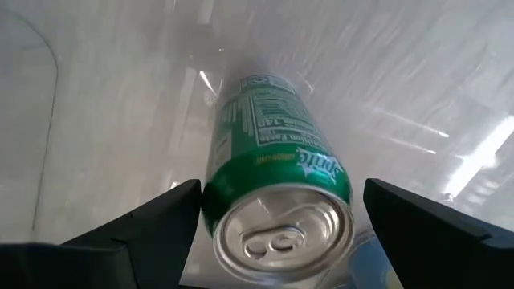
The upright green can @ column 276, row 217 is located 1.8 centimeters from the end effector's fingertips.
